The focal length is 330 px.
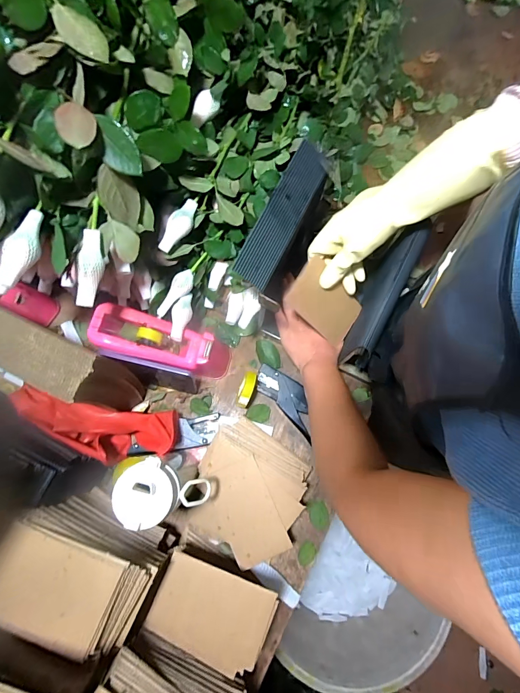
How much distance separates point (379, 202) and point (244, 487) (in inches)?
16.83

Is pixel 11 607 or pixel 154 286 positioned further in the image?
pixel 154 286

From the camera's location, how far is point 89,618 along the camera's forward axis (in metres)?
0.31

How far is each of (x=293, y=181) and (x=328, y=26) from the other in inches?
15.47

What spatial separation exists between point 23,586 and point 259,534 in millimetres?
279

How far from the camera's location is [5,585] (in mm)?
302

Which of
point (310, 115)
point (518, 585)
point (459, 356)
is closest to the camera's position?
point (518, 585)

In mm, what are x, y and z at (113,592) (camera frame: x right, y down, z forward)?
(-140, 236, 316)

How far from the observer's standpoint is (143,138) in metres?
0.42

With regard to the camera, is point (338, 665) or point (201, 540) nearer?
point (201, 540)

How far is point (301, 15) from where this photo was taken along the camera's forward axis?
0.58 meters

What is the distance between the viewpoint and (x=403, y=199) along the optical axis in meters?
0.41

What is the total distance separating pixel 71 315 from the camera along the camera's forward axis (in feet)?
1.95

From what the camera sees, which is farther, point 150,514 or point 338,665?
point 338,665

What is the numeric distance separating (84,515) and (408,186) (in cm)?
56.0

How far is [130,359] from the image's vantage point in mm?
515

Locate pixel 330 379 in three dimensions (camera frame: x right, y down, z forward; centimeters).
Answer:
(10.1, 4.8, 47.7)

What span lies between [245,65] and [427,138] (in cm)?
41.1

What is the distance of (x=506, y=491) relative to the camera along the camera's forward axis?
0.564 feet

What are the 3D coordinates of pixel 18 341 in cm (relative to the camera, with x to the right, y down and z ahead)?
(-27.1, -0.6, 37.7)

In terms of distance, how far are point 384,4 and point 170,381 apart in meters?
0.94

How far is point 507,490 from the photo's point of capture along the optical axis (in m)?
0.17

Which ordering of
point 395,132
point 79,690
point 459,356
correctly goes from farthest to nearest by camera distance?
point 395,132, point 79,690, point 459,356
